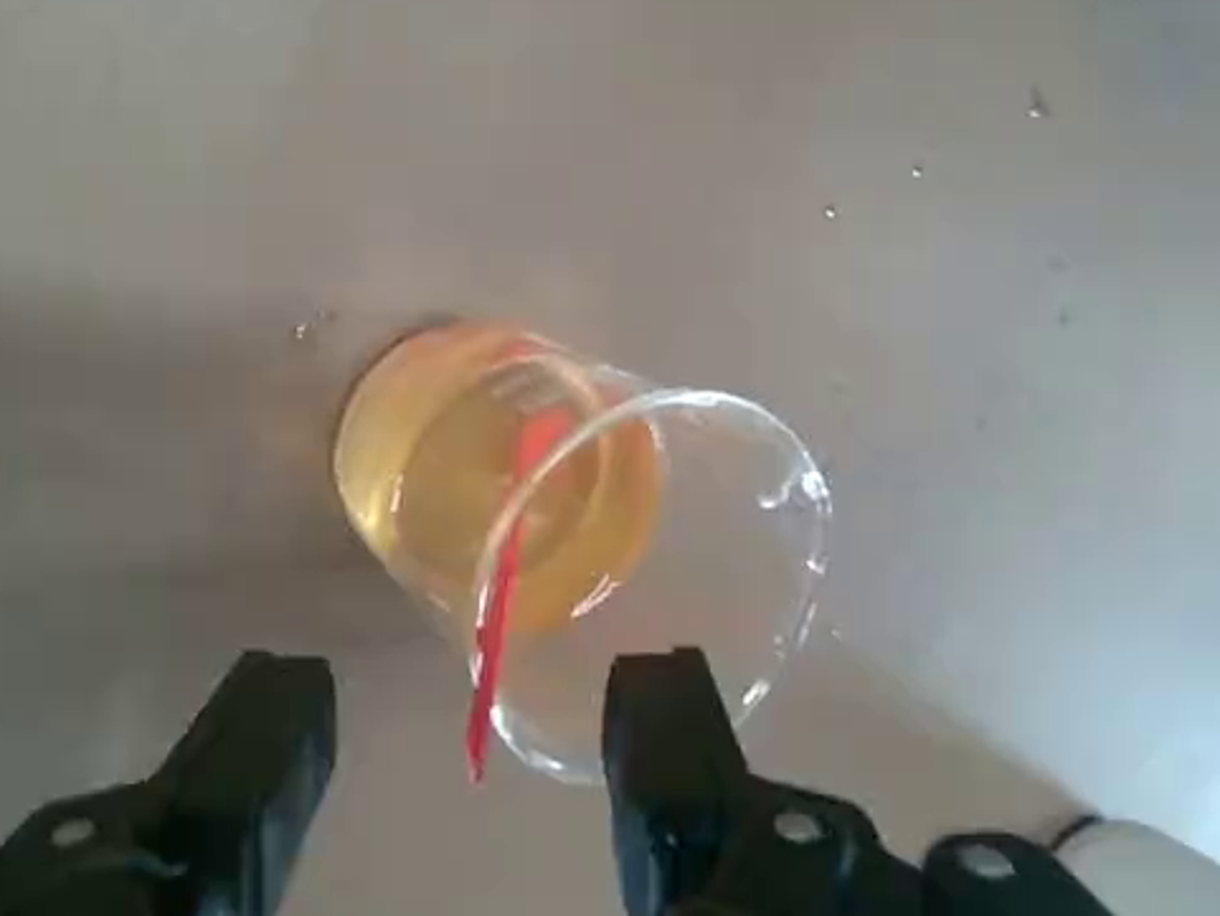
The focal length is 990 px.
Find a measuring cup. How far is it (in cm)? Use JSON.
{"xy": [582, 536], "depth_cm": 25.3}
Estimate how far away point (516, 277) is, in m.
0.256
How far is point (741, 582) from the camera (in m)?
0.211
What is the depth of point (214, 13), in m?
0.210
